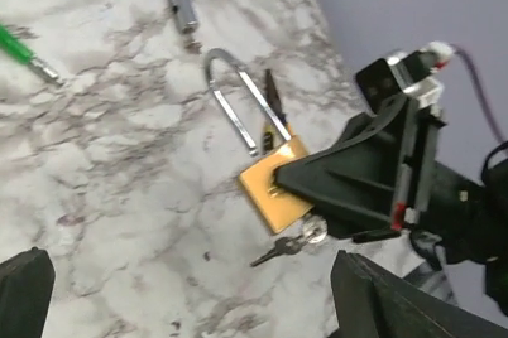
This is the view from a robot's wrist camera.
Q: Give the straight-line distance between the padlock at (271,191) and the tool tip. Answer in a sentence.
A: It's 17.1 centimetres.
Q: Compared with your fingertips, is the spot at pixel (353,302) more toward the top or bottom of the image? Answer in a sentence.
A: The spot at pixel (353,302) is closer to the bottom edge than the fingertips.
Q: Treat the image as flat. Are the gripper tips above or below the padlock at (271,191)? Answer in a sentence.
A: The gripper tips appear below the padlock at (271,191) in the image.
